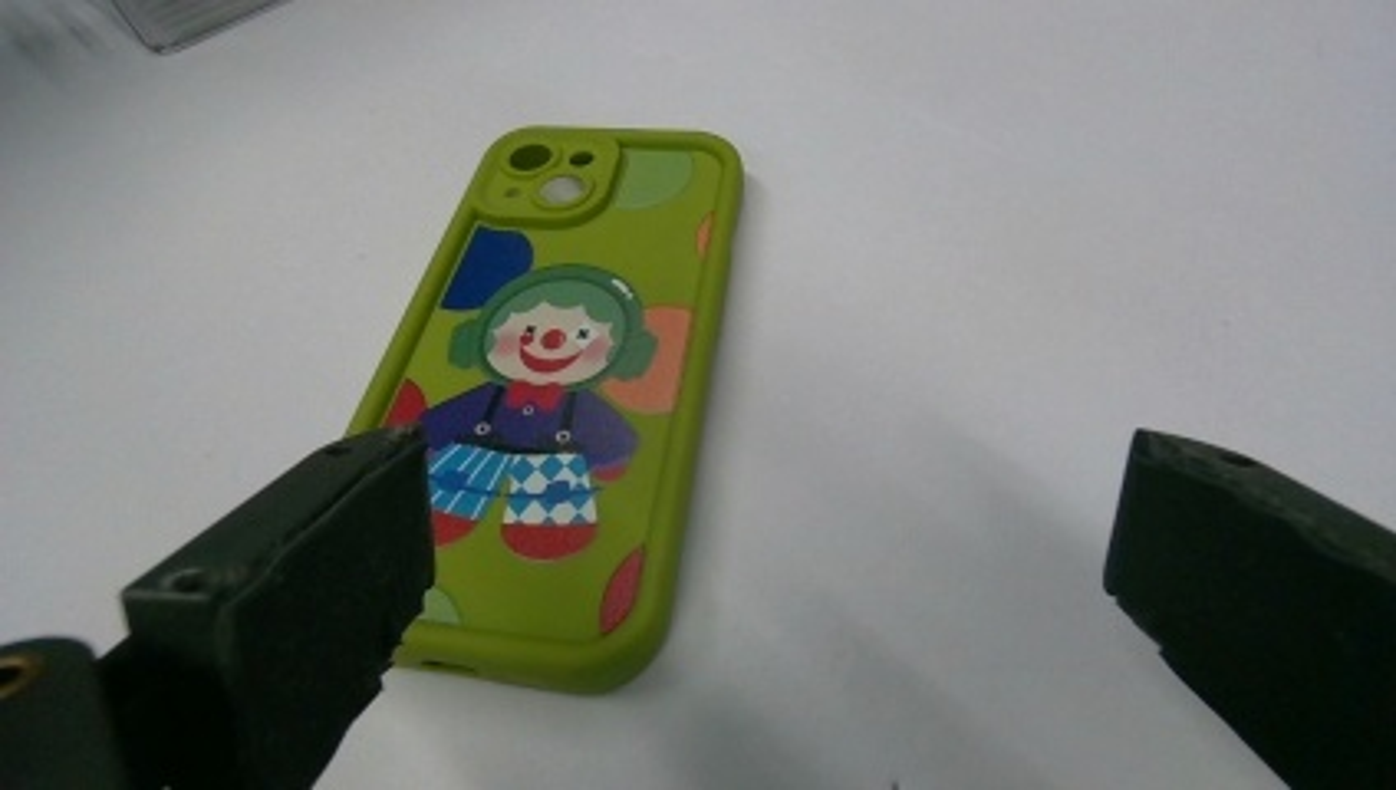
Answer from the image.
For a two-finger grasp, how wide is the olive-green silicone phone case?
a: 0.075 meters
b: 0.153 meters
a

